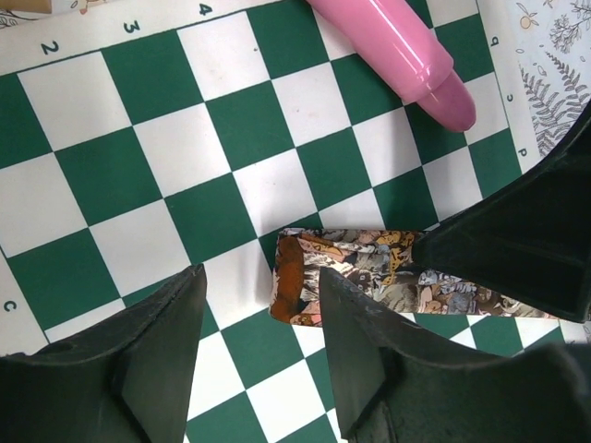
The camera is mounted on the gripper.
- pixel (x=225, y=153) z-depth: 0.200 m.
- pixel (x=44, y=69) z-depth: 0.167 m.
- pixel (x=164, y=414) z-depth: 0.089 m.
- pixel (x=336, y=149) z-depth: 0.223 m.
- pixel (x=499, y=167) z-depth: 0.269 m.
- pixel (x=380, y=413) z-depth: 0.070 m.
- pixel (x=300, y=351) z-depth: 0.221 m.
